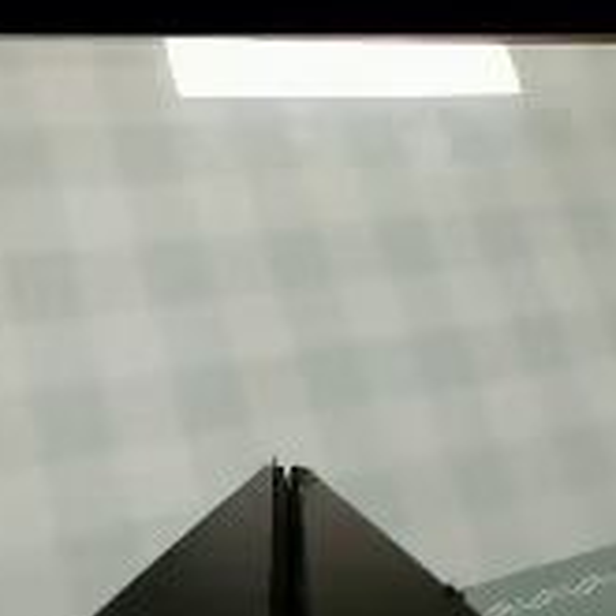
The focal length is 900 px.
At what distance from the camera does the spot at pixel (479, 102) appear in centimeters? Answer in a sentence.
Its depth is about 64 centimetres.
which one is more distant the spot at pixel (614, 580) or the spot at pixel (561, 140)
Answer in a sentence.
The more distant is the spot at pixel (561, 140).
Calculate the distance from the spot at pixel (561, 140) to the spot at pixel (614, 580). Report lengths in centimeters. Tell me briefly.
Somewhere around 31 centimetres.
Please estimate how far the spot at pixel (479, 102) lies from the spot at pixel (218, 210). Report lengths in centimeters. Tell me briefly.
About 22 centimetres apart.
Tell which is farther away: the spot at pixel (375, 84) or the spot at pixel (196, 401). Answer in a sentence.
My answer is the spot at pixel (375, 84).
Estimate how far from the lens the spot at pixel (218, 210) is. Report lengths in centimeters. Answer in a sentence.
It's roughly 54 centimetres from the lens.
